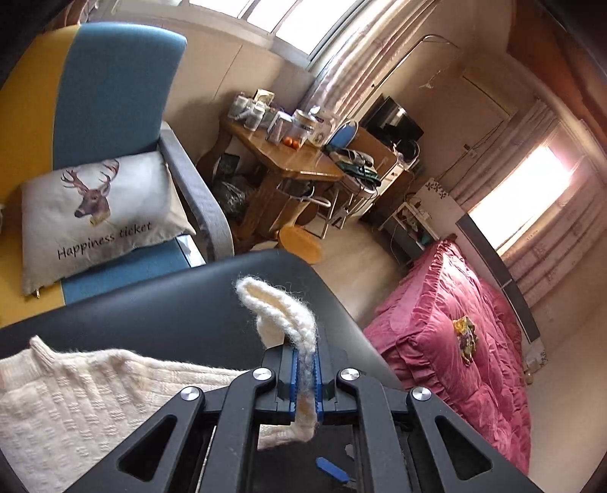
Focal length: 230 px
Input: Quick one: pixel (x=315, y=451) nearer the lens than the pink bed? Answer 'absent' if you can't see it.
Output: yes
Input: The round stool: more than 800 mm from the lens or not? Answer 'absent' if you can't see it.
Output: yes
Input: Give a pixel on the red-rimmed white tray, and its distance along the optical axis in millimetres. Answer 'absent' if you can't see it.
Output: absent
